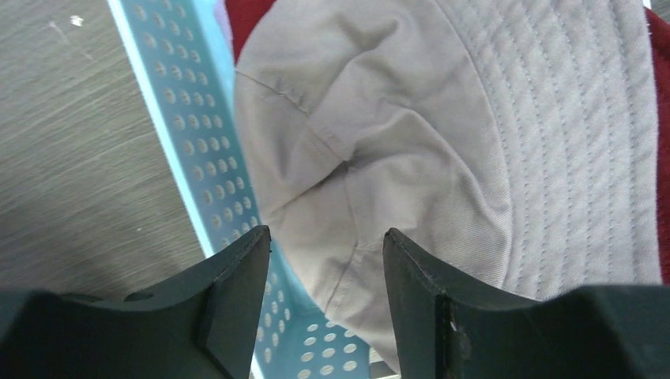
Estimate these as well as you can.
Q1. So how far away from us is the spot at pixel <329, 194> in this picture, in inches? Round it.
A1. 7 inches or so.

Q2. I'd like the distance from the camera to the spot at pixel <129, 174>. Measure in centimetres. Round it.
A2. About 27 centimetres from the camera.

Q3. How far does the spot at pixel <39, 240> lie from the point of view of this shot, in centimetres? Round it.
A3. Close to 29 centimetres.

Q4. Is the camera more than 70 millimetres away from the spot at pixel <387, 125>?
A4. Yes.

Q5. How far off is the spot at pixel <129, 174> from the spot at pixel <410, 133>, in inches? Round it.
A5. About 9 inches.

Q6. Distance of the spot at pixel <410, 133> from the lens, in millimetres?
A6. 170 millimetres.

